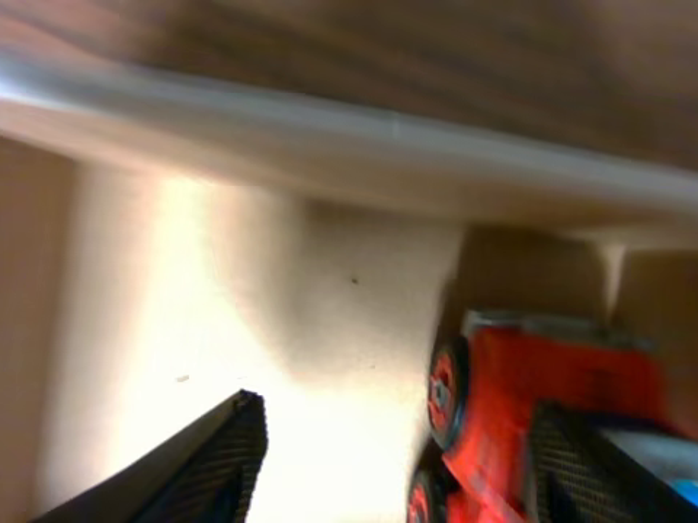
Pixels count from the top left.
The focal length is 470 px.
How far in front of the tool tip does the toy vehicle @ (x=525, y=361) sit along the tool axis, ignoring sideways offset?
0.032 m forward.
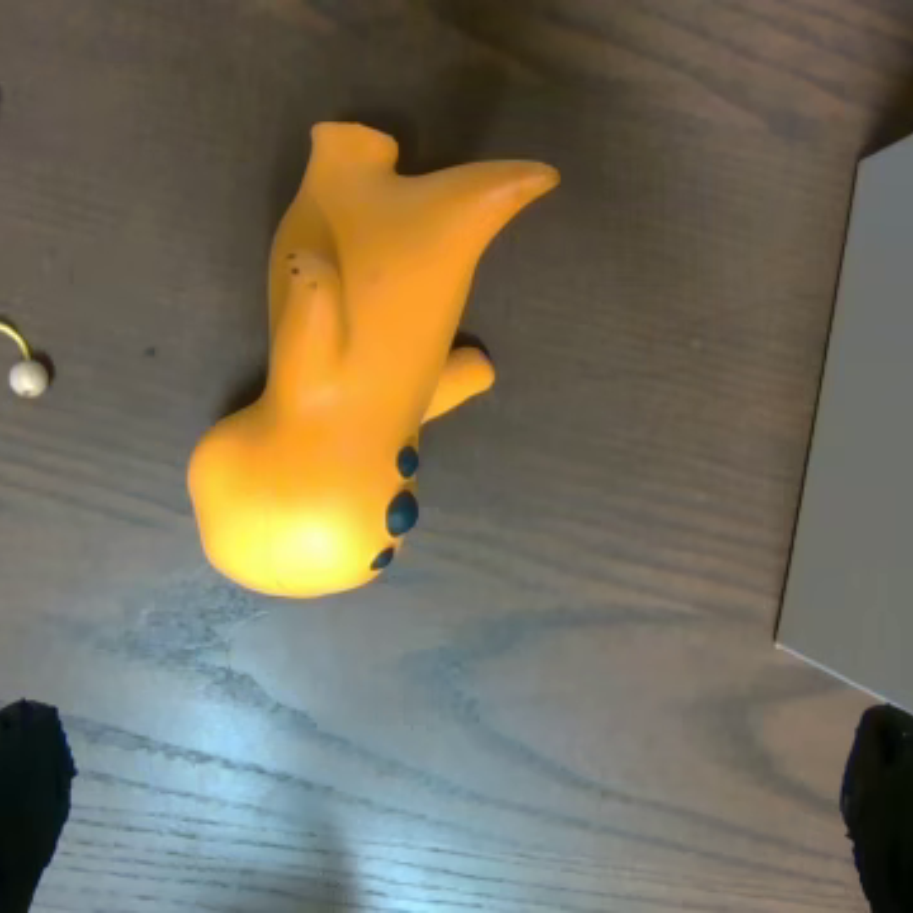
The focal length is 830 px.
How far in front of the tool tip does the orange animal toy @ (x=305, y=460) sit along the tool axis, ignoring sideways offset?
0.132 m forward.
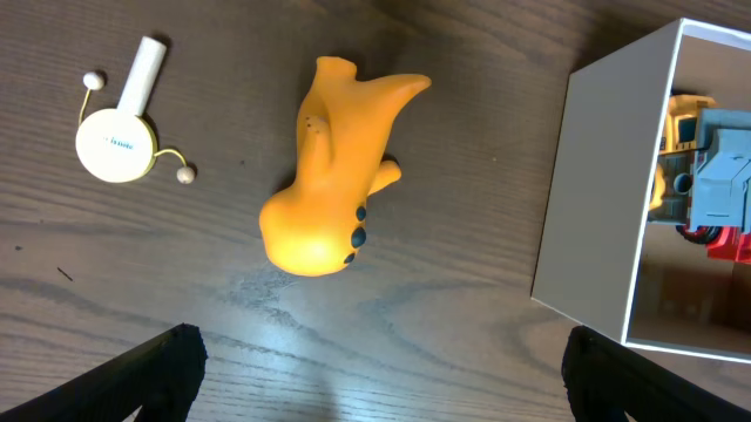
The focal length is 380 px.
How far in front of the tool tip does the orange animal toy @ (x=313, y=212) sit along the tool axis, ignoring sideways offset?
0.132 m forward.
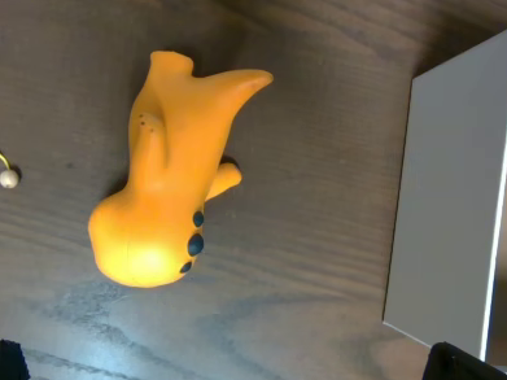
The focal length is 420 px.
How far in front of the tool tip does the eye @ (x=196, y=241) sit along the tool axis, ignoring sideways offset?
0.139 m forward.
